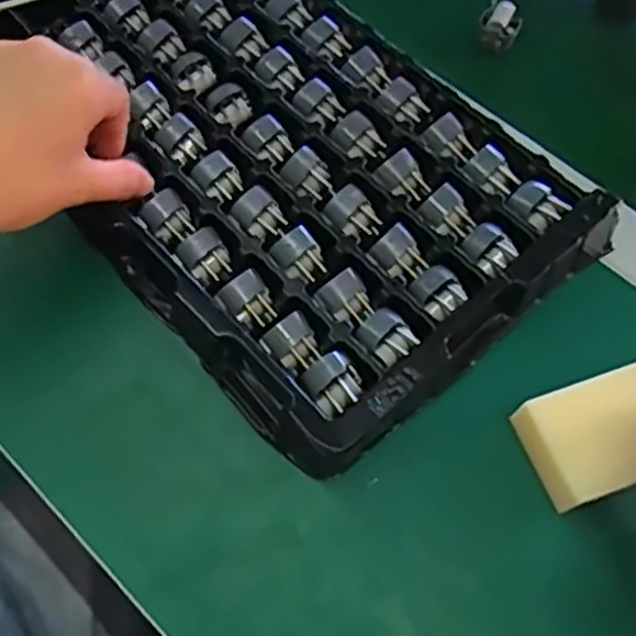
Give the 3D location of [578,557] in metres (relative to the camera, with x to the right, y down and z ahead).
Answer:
(0.117, 0.109, 0.348)

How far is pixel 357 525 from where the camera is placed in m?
0.347

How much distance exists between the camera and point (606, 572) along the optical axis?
0.346 meters

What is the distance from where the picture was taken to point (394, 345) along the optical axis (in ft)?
1.191

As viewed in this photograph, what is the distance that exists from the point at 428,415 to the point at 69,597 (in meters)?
0.295

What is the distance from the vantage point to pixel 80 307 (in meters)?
0.440

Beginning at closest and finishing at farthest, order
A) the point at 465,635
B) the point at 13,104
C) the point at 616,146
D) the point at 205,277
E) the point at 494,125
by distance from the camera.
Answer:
the point at 13,104 < the point at 465,635 < the point at 205,277 < the point at 494,125 < the point at 616,146

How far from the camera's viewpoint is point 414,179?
0.412 m

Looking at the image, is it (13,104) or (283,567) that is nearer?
(13,104)

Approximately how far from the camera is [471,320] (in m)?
0.369

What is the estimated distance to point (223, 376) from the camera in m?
0.371

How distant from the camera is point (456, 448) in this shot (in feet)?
1.205

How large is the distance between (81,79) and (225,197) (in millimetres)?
109

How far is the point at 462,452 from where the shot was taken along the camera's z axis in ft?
1.205

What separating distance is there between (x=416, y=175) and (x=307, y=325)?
112 mm

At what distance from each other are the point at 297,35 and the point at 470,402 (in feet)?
0.787

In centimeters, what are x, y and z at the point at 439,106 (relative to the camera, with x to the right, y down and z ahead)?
(6.8, -12.1, 42.7)

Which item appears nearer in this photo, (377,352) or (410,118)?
(377,352)

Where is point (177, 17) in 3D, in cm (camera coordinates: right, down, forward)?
(-8.6, -18.3, 43.8)

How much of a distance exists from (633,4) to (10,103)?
0.422 meters

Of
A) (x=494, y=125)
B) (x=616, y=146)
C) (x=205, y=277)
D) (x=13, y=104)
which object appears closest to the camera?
(x=13, y=104)

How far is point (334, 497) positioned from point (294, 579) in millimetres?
42

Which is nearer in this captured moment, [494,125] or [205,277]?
[205,277]
